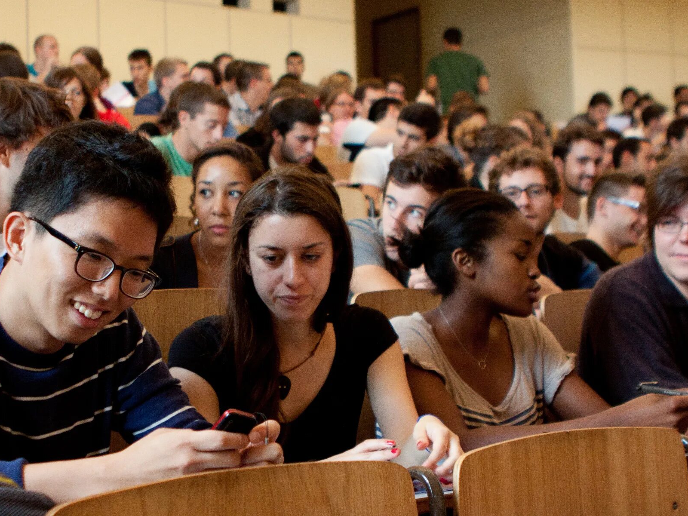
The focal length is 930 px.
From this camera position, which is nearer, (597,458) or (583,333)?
(597,458)

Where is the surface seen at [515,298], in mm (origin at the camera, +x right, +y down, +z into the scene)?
(397, 94, 2145)

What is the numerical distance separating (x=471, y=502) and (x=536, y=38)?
33.3 feet

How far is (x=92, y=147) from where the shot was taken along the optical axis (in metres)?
1.34

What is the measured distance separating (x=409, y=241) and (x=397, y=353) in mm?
486

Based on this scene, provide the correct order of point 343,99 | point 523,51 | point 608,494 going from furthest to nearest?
1. point 523,51
2. point 343,99
3. point 608,494

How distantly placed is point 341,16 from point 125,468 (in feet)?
29.4

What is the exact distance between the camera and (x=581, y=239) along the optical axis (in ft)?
12.6

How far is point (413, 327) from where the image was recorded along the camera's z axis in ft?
7.07

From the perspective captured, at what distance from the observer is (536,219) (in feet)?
10.8

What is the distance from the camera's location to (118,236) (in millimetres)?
1305

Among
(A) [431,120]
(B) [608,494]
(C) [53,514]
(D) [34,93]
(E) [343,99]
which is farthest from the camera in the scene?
(E) [343,99]

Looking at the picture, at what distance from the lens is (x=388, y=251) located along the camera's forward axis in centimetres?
322

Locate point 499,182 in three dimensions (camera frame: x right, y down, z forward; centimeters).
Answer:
(57, -28, 340)

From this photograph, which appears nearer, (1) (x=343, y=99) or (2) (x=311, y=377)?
(2) (x=311, y=377)

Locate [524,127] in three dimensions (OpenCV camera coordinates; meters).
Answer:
(1.10, -0.80, 5.70)

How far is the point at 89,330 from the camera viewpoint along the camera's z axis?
133 centimetres

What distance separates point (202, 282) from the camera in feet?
9.30

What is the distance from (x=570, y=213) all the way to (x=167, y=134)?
2.09m

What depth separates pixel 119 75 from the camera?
339 inches

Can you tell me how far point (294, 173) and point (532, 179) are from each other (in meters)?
1.57

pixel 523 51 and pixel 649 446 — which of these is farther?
pixel 523 51

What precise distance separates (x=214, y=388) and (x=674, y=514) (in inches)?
34.0
